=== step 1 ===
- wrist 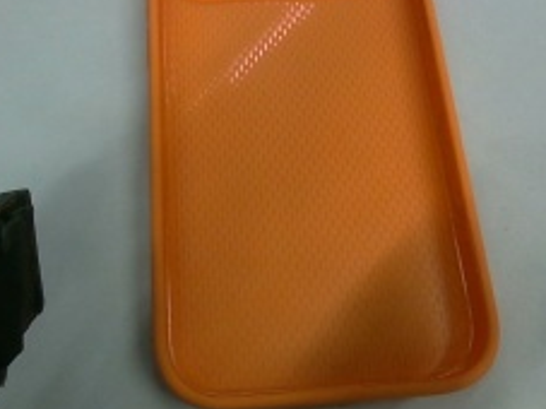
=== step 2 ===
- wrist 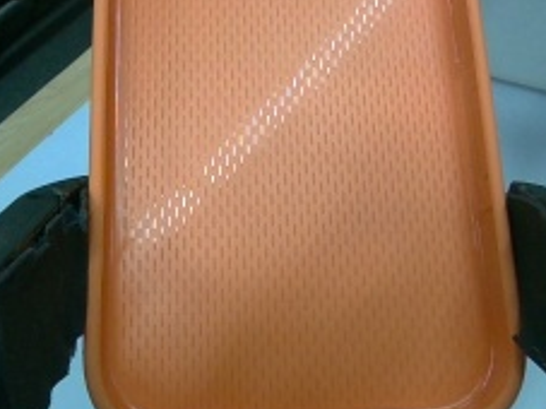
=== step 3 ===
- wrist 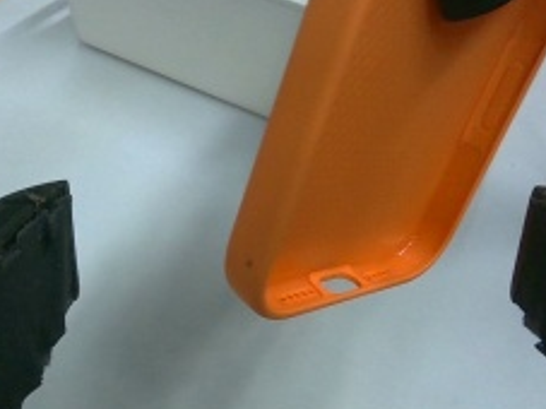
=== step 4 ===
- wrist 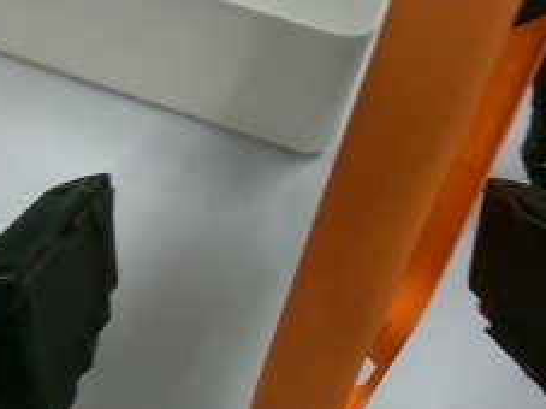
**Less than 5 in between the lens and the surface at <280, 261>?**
no

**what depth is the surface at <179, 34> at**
about 11.5 in

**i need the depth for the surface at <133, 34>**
about 11.9 in

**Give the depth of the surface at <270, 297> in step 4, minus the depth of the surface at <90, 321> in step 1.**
5.8 in

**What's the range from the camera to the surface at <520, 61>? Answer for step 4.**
about 4.7 in

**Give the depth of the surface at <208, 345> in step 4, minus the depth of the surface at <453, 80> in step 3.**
4.9 in

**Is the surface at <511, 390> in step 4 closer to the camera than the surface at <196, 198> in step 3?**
yes

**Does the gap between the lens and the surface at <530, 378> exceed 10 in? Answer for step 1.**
no

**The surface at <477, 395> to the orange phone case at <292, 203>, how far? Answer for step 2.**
about 1.7 in

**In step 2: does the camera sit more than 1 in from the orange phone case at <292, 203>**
yes

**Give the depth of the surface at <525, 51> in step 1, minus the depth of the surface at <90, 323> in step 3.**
-4.0 in

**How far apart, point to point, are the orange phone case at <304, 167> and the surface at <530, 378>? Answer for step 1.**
about 2.8 in

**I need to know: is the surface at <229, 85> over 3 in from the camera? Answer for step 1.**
yes

